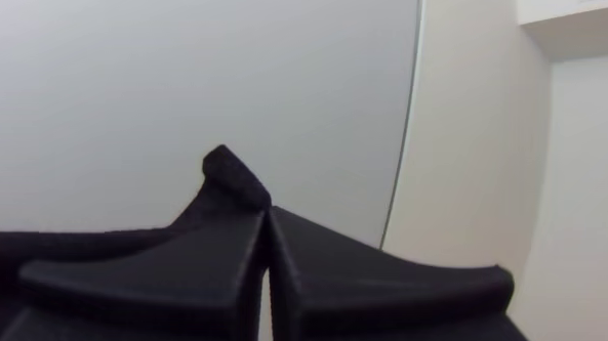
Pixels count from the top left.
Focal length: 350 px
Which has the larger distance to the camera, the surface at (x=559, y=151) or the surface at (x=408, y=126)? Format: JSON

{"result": "surface at (x=559, y=151)"}

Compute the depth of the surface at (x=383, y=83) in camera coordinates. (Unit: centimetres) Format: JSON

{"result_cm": 78.6}

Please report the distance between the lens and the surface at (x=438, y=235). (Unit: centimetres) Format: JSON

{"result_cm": 95.1}

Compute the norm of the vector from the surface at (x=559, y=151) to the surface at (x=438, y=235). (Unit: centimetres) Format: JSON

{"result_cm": 84.8}

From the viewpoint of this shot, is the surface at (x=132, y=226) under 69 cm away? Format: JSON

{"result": true}

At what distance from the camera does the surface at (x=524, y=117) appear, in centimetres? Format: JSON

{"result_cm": 117.6}

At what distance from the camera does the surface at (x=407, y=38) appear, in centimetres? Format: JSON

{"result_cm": 81.5}

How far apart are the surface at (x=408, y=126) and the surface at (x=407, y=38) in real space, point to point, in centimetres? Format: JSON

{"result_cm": 22.2}

